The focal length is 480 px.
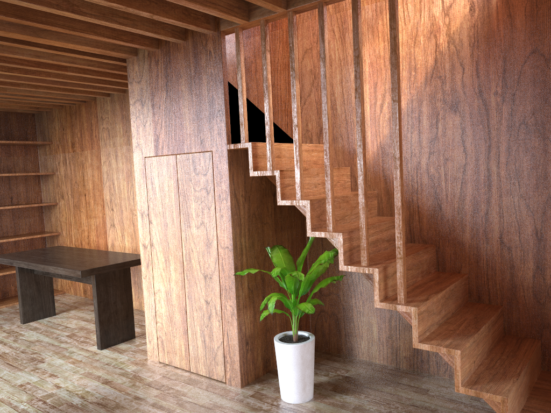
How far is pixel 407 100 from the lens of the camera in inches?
123

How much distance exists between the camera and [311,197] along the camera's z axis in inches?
117

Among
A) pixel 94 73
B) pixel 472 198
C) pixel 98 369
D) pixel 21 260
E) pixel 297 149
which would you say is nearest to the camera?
pixel 297 149

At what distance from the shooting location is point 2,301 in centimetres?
570

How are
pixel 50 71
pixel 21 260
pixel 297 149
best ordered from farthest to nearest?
pixel 21 260, pixel 50 71, pixel 297 149

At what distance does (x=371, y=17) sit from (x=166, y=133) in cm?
162

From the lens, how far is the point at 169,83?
3287mm

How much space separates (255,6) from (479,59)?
53.4 inches

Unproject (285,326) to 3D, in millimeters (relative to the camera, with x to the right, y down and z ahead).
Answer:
(16, 865, 3512)

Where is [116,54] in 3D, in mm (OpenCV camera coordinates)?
(-1183, -1101, 3382)

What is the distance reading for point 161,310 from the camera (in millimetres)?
3566

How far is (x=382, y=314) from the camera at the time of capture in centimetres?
338

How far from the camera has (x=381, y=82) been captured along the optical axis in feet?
10.6

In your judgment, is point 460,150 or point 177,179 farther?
point 177,179

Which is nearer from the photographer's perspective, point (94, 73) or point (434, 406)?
point (434, 406)

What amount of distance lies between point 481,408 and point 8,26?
3509 millimetres

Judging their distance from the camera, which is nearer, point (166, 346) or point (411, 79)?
point (411, 79)

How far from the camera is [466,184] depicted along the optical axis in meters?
2.95

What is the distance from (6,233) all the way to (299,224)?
419 centimetres

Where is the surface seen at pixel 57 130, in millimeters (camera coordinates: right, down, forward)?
(-2769, -960, 5845)

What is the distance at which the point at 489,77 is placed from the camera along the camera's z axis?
9.23ft

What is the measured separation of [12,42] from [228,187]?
164 centimetres

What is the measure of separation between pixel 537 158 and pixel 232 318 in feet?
6.83
